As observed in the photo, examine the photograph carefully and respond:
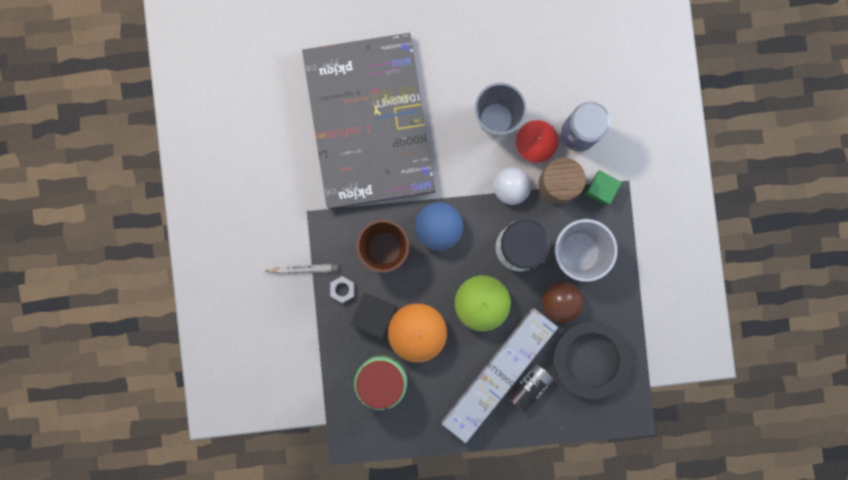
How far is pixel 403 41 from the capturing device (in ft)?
6.22

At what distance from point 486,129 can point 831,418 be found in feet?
4.06

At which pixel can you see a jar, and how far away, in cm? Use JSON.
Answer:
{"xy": [380, 382], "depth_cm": 181.1}

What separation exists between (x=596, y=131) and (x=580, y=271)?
0.717 feet

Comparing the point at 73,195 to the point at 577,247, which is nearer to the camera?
the point at 577,247

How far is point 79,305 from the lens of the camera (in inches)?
106.04

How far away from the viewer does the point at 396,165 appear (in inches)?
74.33

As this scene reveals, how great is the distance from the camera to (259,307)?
6.276 ft

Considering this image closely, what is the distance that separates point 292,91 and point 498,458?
1.04 m

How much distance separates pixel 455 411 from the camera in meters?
1.86

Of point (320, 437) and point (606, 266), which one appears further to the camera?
point (320, 437)

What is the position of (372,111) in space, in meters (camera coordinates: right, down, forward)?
(-0.072, -0.178, 1.891)

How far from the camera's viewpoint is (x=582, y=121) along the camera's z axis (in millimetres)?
1789

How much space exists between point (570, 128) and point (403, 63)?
0.26 metres

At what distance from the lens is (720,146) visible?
8.877 feet

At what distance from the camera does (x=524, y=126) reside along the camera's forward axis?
188.1 centimetres

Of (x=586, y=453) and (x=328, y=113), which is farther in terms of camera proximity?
(x=586, y=453)

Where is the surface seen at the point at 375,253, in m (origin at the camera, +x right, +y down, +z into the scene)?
(-0.068, 0.019, 1.911)
